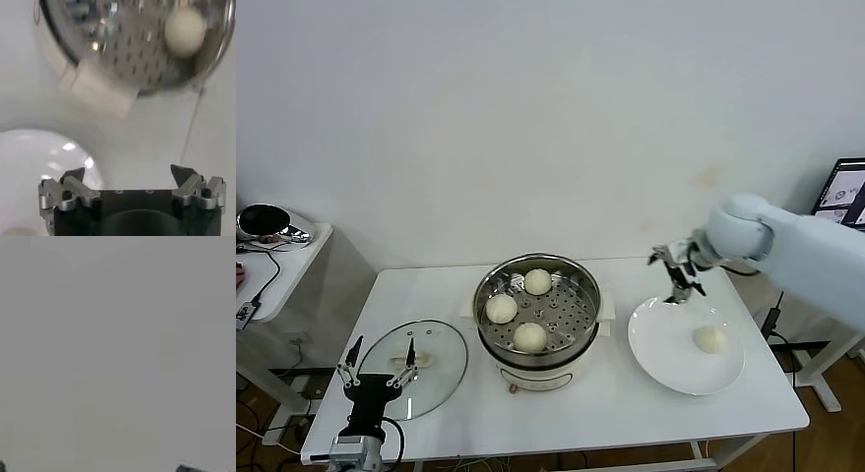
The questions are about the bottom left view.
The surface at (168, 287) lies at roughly 64.0 cm from the camera.
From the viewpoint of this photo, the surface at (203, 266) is 64.1 cm away.
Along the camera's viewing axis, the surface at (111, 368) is 64.2 cm out.
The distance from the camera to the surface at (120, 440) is 64.5 cm.
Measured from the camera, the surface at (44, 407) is 64.3 cm away.
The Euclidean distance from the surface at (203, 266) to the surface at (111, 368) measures 19.4 cm.
